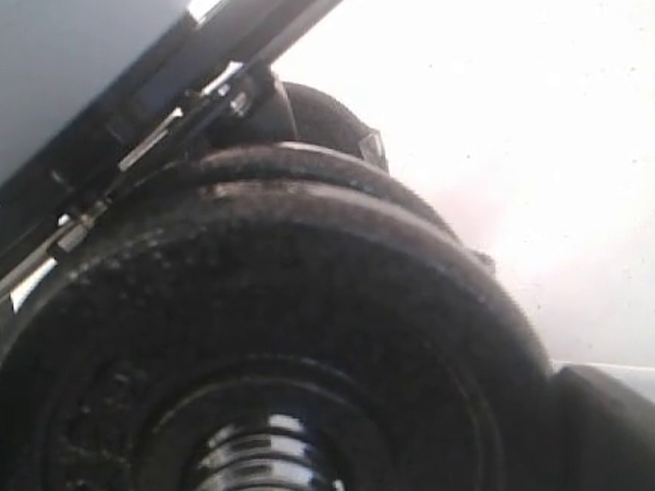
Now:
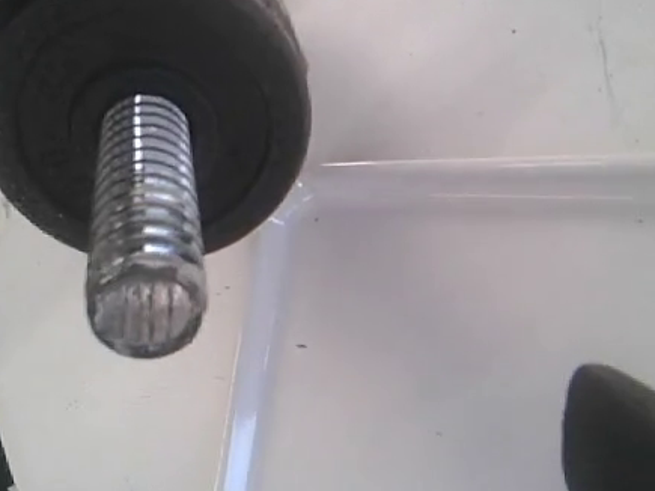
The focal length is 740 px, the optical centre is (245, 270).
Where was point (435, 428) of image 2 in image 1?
out of view
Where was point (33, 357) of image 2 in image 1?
out of view
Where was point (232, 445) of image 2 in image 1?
out of view
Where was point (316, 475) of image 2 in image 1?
out of view
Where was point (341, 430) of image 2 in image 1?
out of view
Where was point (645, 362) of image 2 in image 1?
out of view
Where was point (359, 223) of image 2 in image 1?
hidden
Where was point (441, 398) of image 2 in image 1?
out of view
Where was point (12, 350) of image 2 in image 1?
out of view
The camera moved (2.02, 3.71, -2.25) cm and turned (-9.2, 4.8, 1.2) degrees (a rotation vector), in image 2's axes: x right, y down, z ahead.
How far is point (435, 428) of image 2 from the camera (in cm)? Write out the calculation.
Same point in image 1: out of view, so can't triangulate
Depth by eye ≈ 29.0 cm
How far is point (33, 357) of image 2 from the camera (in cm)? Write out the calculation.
Same point in image 1: out of view, so can't triangulate
Depth by eye ≈ 43.2 cm
